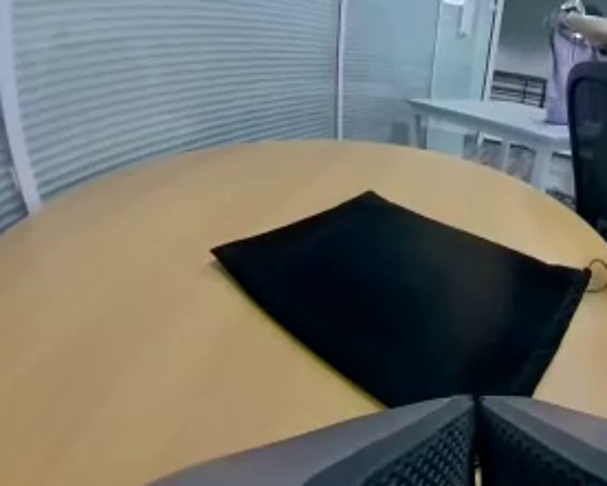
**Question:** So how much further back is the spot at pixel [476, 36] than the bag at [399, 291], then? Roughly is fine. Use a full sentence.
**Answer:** Relative to the camera, the spot at pixel [476, 36] is deeper than the bag at [399, 291] by 89 in.

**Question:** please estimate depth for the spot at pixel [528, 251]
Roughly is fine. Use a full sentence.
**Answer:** The z-distance from the camera to the spot at pixel [528, 251] is 13 in.

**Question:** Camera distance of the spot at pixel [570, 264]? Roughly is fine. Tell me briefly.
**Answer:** The depth of the spot at pixel [570, 264] is 12 in.

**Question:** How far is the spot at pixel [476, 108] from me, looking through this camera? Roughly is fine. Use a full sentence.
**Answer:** The estimated depth of the spot at pixel [476, 108] from the camera is 60 in.

